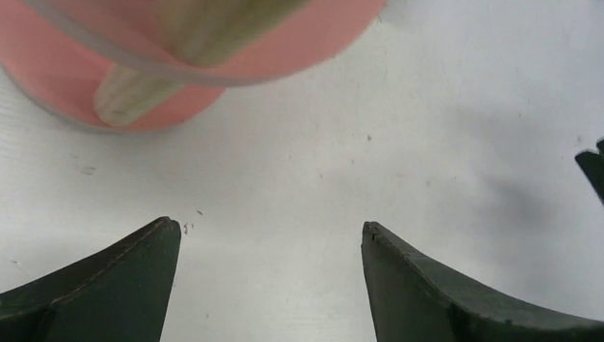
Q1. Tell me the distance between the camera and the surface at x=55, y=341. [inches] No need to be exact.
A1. Estimated at 3 inches.

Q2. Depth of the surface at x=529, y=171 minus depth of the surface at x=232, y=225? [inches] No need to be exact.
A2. About 9 inches further away.

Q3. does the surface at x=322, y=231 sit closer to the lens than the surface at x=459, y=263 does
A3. Yep.

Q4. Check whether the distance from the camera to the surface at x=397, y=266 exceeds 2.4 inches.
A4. Yep.

